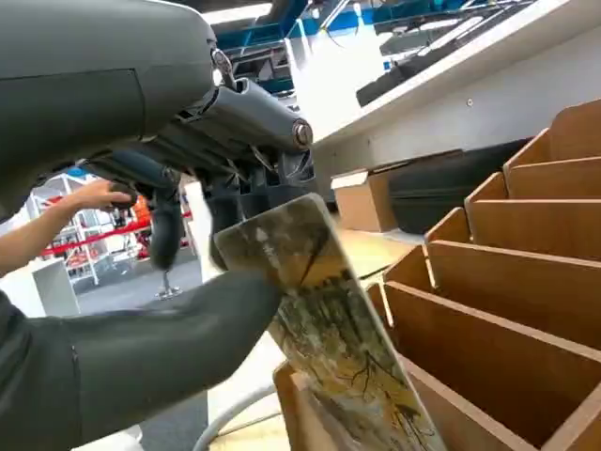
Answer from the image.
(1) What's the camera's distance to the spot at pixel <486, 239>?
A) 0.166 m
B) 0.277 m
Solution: A
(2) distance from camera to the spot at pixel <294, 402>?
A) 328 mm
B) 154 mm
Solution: B
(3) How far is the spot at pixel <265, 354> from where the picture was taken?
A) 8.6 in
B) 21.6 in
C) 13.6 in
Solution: C
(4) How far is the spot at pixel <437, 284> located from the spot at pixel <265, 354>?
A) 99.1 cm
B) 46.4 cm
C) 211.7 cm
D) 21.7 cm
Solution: D
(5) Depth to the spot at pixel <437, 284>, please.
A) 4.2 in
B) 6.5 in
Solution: B
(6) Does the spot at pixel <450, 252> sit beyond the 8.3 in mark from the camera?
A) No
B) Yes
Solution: A
